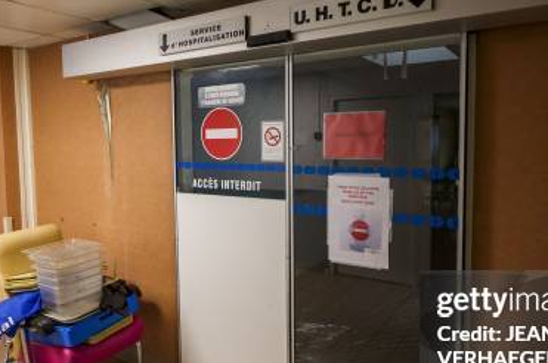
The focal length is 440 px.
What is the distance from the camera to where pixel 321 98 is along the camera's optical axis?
8.18 feet

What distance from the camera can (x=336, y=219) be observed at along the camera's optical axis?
2.44 m

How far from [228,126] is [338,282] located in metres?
1.24

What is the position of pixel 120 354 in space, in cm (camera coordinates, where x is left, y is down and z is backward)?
(127, 147, -377)

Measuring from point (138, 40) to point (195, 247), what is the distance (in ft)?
4.58

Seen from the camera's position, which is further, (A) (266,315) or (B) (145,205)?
(B) (145,205)

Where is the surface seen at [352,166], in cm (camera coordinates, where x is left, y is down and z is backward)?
(-44, -8, -238)

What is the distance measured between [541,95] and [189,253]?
242 cm

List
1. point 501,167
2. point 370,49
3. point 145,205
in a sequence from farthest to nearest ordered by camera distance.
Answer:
1. point 145,205
2. point 370,49
3. point 501,167

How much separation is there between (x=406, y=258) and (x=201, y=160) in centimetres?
159

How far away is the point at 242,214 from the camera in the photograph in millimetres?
2889

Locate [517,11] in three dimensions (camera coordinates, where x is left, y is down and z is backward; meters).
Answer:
(-0.96, -0.67, -1.68)

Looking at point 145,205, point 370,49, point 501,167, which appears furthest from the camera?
point 145,205

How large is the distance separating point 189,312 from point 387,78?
2.15m

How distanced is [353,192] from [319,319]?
92 centimetres

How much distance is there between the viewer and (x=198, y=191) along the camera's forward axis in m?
3.14

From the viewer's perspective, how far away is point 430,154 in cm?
209

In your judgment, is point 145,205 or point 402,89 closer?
point 402,89

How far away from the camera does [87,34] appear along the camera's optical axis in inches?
150

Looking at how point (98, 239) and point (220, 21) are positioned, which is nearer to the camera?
point (220, 21)

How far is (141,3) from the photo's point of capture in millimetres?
3043

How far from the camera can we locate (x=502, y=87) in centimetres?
191

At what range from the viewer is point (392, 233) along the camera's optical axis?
223 centimetres
